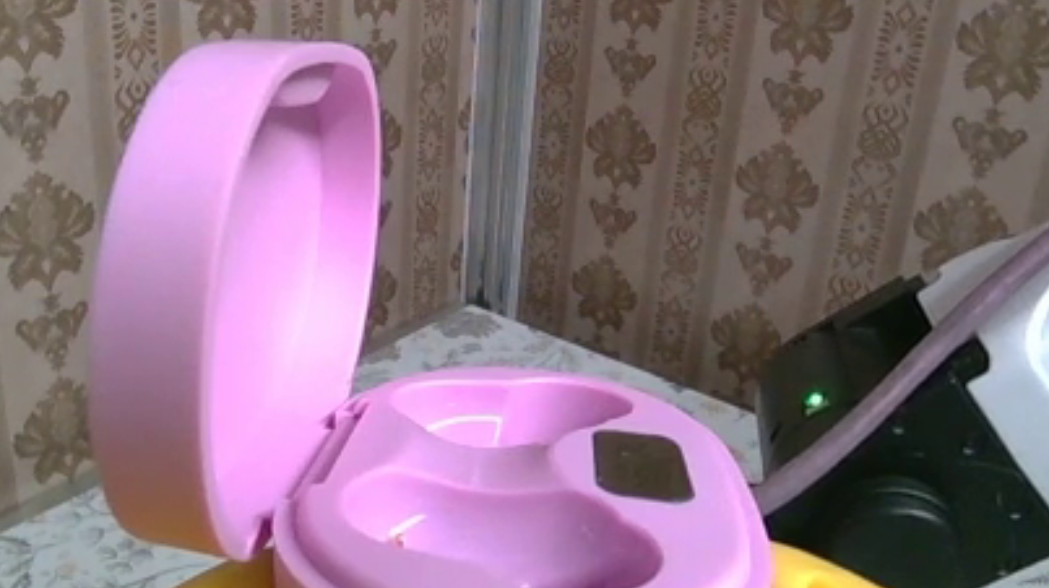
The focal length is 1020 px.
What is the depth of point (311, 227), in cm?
11.2
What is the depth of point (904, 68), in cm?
70.7
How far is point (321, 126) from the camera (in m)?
0.107
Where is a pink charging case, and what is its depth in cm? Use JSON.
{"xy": [521, 555], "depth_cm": 8.1}
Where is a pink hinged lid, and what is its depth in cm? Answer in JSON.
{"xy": [186, 261], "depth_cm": 7.1}
